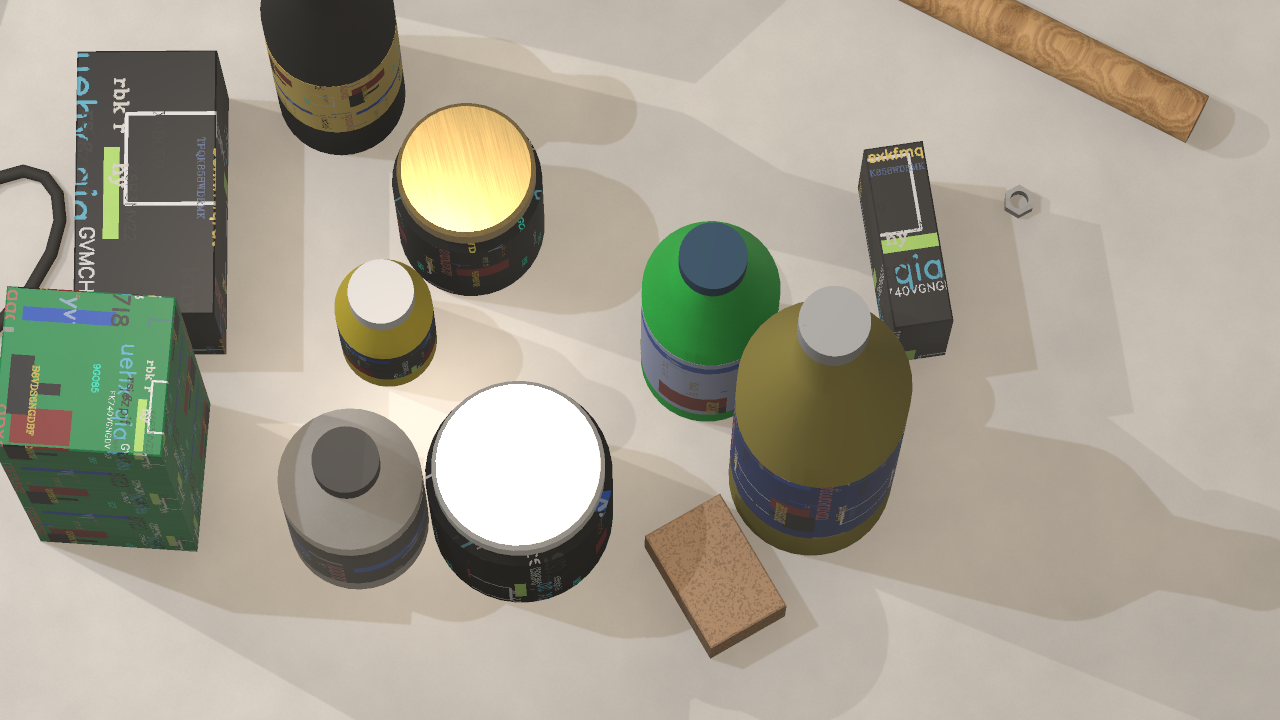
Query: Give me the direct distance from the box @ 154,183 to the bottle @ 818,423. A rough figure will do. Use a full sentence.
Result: From the box @ 154,183 to the bottle @ 818,423 it is 0.4 metres.
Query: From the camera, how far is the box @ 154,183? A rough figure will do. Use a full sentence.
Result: In this image, the depth of the box @ 154,183 is roughly 2.5 metres.
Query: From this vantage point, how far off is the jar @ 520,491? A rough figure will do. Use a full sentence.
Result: The estimated depth of the jar @ 520,491 from the camera is 2.4 metres.
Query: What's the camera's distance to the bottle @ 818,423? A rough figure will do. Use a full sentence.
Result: Seen from the camera, the bottle @ 818,423 lies at a depth of 2.3 metres.
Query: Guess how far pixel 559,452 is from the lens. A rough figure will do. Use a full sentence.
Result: Along the camera's viewing axis, pixel 559,452 is 2.4 metres out.
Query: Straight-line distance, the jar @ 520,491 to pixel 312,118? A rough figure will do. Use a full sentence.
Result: The real-world distance between the jar @ 520,491 and pixel 312,118 is approximately 0.2 metres.
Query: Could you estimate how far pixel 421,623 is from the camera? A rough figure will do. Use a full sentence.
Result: From where the picture was taken, pixel 421,623 is about 2.5 metres away.
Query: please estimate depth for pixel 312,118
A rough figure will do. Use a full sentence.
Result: The camera's distance to pixel 312,118 comes out to 2.5 metres.
